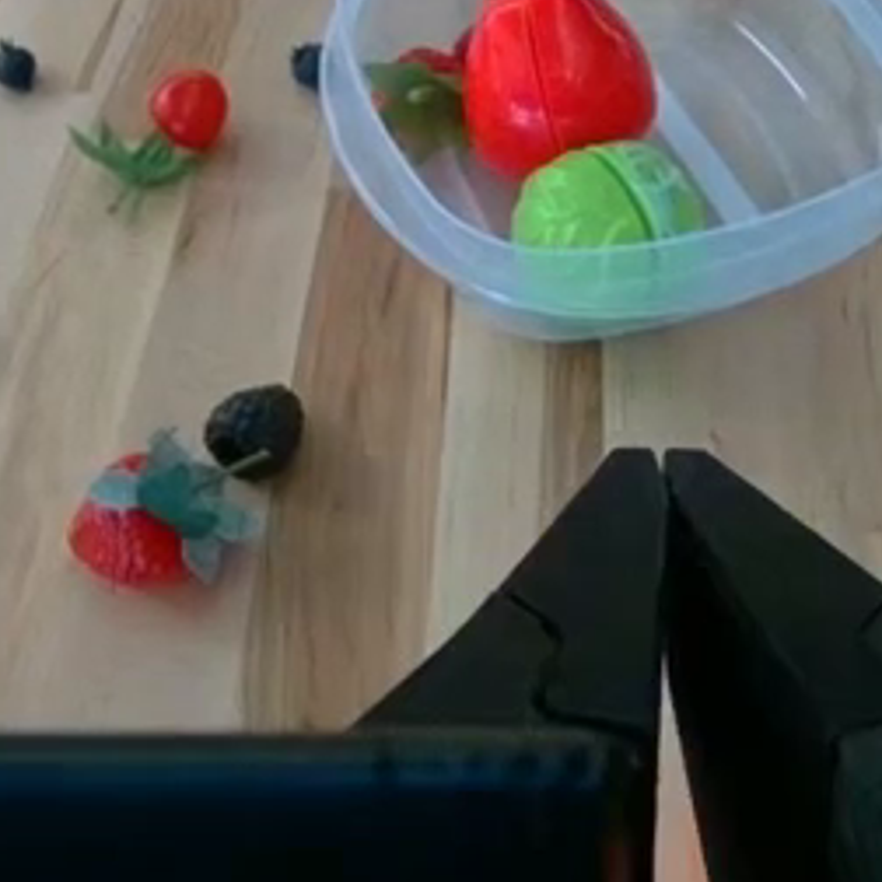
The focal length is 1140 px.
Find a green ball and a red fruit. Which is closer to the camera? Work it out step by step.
Green ball: pixel (610, 197), depth ≈ 30.2 cm
Red fruit: pixel (127, 544), depth ≈ 27.4 cm
Depths: 27.4 < 30.2
Closer to the camera: red fruit
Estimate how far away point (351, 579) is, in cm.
28.6
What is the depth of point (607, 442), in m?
0.313
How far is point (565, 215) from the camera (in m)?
0.301
